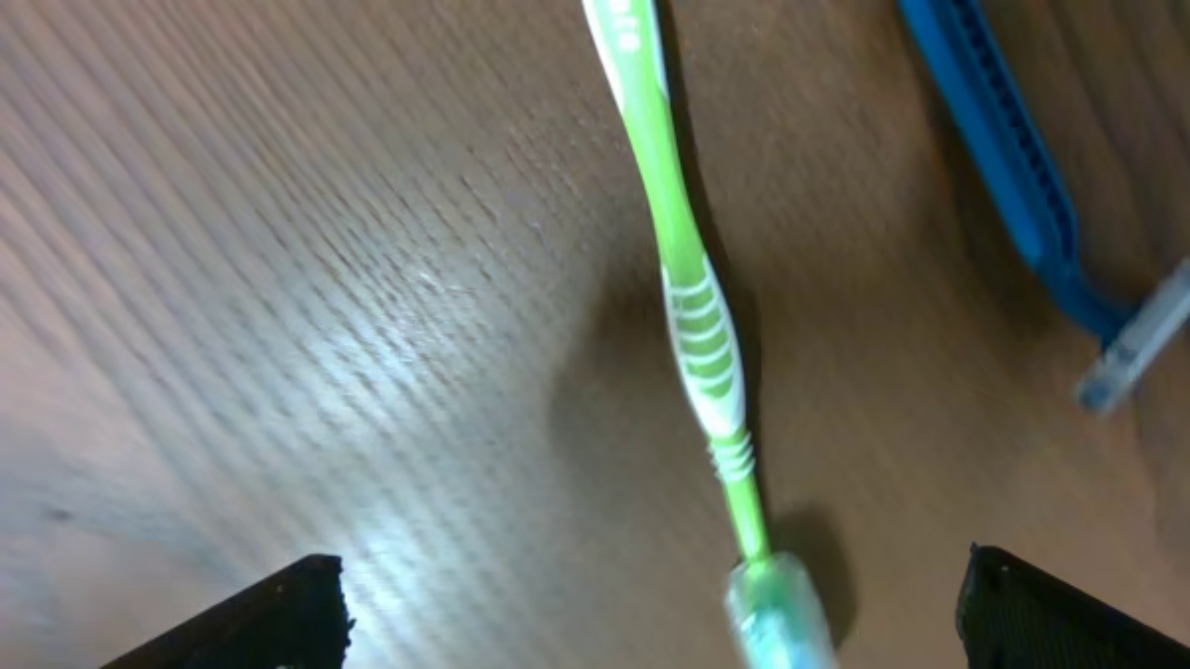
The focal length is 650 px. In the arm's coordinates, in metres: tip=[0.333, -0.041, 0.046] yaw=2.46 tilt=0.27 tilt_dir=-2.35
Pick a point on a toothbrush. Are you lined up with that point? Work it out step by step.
Toothbrush: at (774, 606)
Where the gripper would land: (628, 455)
Gap right in the image: about 0.034 m
Gap up in the image: about -0.033 m
Image right, in the arm's axes = (cos(yaw), sin(yaw)) = (cos(2.46), sin(2.46)) = (-0.777, 0.630)
Image up, in the arm's axes = (-sin(yaw), cos(yaw)) = (-0.630, -0.777)
Move = gap right * image right + gap up * image up = 0.034 * (-0.777, 0.630) + (-0.033) * (-0.630, -0.777) = (-0.006, 0.047) m
New position = tip + move = (0.333, -0.041) + (-0.006, 0.047) = (0.327, 0.006) m
Length of the move = sqrt((-0.006)^2 + 0.047^2) = 0.047 m
Lined up (within 0.02 m)? 0.047 >= 0.02, so no
